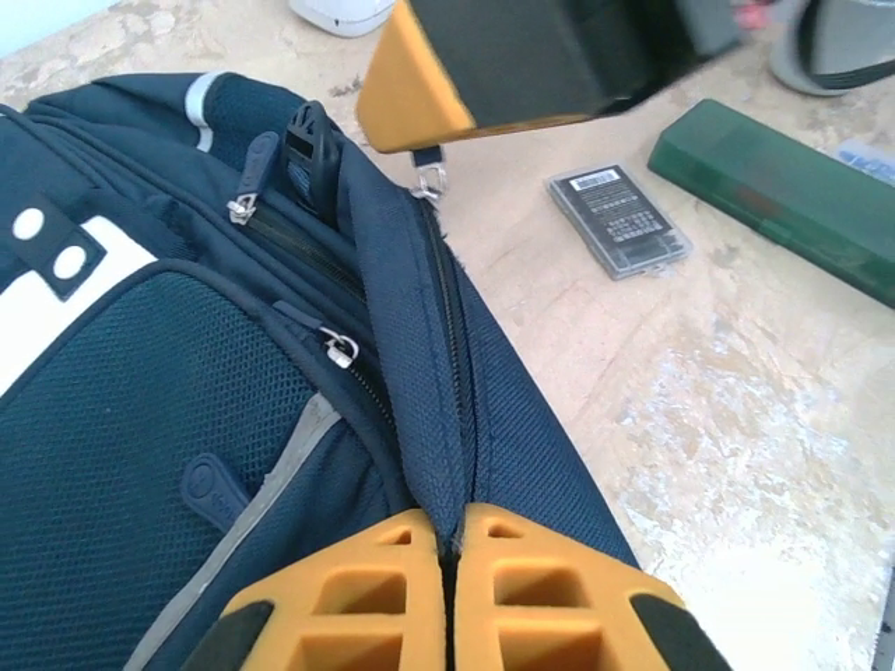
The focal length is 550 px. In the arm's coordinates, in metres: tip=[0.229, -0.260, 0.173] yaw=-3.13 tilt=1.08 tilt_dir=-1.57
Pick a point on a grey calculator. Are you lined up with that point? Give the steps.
Grey calculator: at (617, 221)
Going straight down, the gripper lands at: (454, 538)
Error right in the picture ≈ 0.109 m
Error up in the picture ≈ 0.243 m
Picture right, in the arm's axes = (cos(yaw), sin(yaw)) = (cos(-3.13), sin(-3.13)) = (-1.000, -0.012)
Picture up, in the arm's axes = (-sin(yaw), cos(yaw)) = (0.012, -1.000)
Move = error right × picture right + error up × picture up = 0.109 × (-1.000, -0.012) + 0.243 × (0.012, -1.000) = (-0.106, -0.244) m
New position = tip + move = (0.229, -0.260) + (-0.106, -0.244) = (0.123, -0.504) m
Length of the move = √((-0.106)² + (-0.244)²) = 0.266 m
Lined up (within 0.02 m)? 0.266 ≥ 0.02, so no
